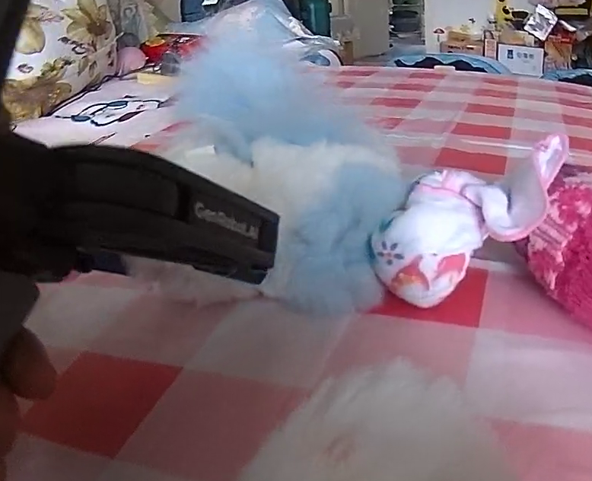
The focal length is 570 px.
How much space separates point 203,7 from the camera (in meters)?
1.900

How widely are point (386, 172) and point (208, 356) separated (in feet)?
0.338

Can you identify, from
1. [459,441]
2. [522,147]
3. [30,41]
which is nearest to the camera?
[459,441]

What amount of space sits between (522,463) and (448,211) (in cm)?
10.6

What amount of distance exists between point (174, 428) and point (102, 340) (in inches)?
3.00

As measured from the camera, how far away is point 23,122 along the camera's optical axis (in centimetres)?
125.4

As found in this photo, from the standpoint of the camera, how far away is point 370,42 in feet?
15.007

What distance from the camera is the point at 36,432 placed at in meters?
0.194

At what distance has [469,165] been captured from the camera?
422mm

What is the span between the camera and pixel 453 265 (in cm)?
22.4

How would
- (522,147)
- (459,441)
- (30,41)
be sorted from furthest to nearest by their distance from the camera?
(30,41)
(522,147)
(459,441)

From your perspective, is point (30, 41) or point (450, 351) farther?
point (30, 41)

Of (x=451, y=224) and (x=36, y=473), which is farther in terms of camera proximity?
(x=451, y=224)

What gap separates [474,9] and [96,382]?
13.596 ft

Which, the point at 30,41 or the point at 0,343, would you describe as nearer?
the point at 0,343

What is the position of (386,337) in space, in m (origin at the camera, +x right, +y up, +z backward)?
(0.037, -0.039, -0.226)

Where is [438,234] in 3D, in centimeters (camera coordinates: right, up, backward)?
(5.6, 0.4, -22.0)

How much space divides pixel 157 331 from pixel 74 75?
1.366 metres

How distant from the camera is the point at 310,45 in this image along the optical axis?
1.700 m

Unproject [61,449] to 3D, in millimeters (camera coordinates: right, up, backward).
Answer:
(-88, -71, -185)

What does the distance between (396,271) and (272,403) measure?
2.78 inches

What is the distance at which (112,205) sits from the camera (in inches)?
5.27

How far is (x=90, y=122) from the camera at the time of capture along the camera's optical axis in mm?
1174
